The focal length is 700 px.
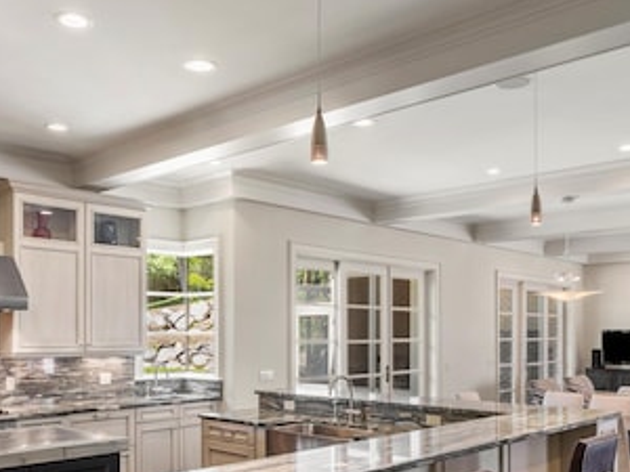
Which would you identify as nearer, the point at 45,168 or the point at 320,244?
the point at 45,168

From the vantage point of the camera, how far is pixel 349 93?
3906 mm

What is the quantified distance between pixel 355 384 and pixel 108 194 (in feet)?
10.9

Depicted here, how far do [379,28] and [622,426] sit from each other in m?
3.48

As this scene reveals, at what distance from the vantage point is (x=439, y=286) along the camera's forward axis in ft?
28.7

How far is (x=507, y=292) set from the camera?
33.3 ft

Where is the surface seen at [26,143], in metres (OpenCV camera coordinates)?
(-2.25, -0.69, 5.49)

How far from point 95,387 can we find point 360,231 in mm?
3276

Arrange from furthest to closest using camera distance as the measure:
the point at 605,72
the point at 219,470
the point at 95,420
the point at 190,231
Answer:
the point at 190,231
the point at 95,420
the point at 605,72
the point at 219,470

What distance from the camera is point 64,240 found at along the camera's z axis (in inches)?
226

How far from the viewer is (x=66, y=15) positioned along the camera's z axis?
11.0ft

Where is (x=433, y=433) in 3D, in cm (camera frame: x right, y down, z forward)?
(55, 93, 318)

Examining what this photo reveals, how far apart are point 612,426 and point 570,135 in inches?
91.2

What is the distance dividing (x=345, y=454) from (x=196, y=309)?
4.38m

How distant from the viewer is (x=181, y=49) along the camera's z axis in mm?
3756

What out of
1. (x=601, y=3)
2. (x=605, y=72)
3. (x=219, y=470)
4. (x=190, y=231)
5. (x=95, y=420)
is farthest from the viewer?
(x=190, y=231)

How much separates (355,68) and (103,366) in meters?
3.70

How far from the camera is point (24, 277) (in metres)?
5.42

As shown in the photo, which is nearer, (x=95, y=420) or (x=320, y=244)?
(x=95, y=420)

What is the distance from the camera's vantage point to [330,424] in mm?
4375

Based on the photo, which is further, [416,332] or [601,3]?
[416,332]

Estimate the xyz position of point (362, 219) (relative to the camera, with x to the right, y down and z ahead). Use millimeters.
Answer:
(508, -151, 7718)

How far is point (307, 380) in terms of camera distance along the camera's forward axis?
7037mm
